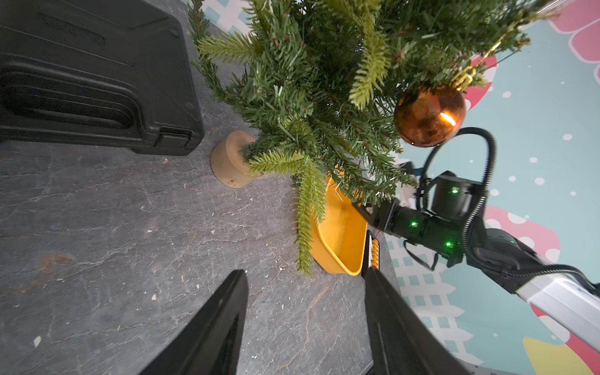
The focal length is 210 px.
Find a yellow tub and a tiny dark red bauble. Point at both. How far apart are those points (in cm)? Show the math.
Yellow tub: at (338, 236), depth ≈ 53.1 cm
Tiny dark red bauble: at (430, 117), depth ≈ 14.8 cm
Gap across the image ≈ 17.1 cm
Depth gap = 53.1 - 14.8 = 38.3 cm
Straight-line distance = sqrt(gap across the image^2 + depth gap^2) = sqrt(17.1^2 + 38.3^2) = 41.9 cm
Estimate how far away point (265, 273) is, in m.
0.344
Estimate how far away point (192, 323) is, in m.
0.065
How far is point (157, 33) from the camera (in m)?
0.254
